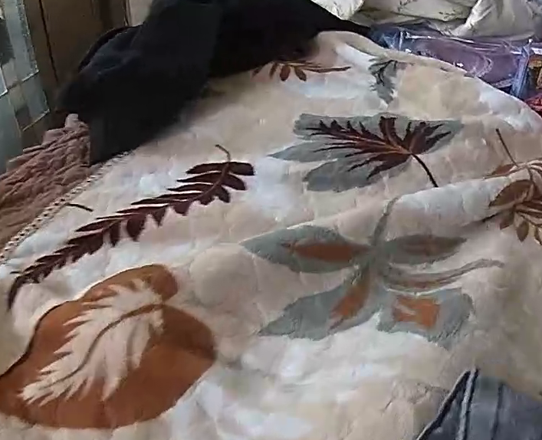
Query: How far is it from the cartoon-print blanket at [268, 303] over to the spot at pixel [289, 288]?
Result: I don't see any cartoon-print blanket in this image.
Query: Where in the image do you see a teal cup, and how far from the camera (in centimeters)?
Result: I can't find the teal cup in this picture.
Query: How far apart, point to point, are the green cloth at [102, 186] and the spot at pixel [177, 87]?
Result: No green cloth in view, so I can't say.
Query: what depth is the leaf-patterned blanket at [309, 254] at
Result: Close to 30.5 cm.
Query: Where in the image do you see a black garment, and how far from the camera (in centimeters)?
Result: [202, 32], 47.4 cm
